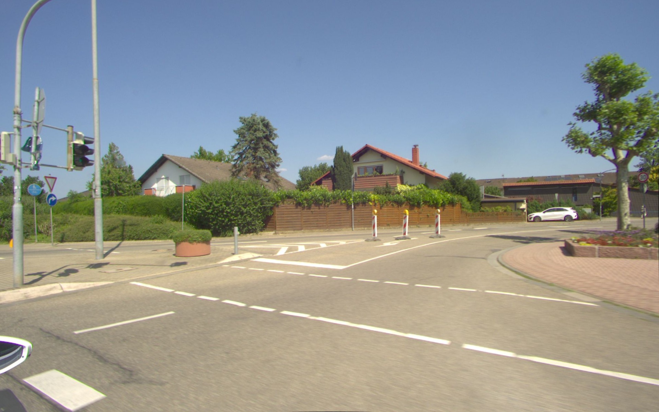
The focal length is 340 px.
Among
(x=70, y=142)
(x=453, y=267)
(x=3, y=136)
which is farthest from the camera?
(x=453, y=267)

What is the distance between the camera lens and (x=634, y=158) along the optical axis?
13.8 m

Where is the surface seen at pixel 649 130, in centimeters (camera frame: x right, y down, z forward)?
(1253, -308, 1320)

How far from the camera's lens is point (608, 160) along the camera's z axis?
1452 cm

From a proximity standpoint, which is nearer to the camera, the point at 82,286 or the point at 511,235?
the point at 82,286

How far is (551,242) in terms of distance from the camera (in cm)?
1649

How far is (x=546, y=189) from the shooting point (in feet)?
143

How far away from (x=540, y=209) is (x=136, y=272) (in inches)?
1574

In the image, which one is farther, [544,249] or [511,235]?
[511,235]

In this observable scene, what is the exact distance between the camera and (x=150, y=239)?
1877 cm

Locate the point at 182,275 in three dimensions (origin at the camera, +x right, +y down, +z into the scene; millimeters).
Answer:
(-3656, 1516, 8350)

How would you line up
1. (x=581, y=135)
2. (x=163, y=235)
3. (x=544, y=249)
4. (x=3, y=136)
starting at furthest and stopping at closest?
1. (x=163, y=235)
2. (x=581, y=135)
3. (x=544, y=249)
4. (x=3, y=136)

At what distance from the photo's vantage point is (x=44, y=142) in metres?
6.82

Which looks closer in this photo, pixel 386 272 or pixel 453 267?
pixel 386 272

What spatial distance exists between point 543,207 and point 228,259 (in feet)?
124

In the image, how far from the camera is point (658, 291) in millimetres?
6475

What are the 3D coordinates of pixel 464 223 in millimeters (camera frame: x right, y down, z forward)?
(11196, 899, 28053)

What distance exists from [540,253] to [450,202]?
16.0m

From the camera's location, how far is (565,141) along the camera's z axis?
51.6 ft

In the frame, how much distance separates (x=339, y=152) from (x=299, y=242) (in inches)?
473

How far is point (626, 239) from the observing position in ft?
37.7

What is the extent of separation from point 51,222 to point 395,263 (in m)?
23.8

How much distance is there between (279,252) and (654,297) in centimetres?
1039
